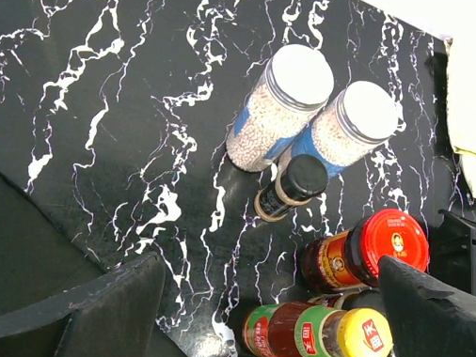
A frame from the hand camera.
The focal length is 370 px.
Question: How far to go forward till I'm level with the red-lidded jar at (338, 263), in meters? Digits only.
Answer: 0.107

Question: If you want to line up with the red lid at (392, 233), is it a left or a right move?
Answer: right

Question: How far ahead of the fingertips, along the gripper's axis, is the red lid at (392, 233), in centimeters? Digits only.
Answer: 10.8

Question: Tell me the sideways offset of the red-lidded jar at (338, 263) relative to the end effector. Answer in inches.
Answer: right 2.3

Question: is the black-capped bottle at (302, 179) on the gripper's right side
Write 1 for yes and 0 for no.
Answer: 1

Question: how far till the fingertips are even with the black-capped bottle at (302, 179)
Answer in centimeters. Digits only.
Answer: 15.4

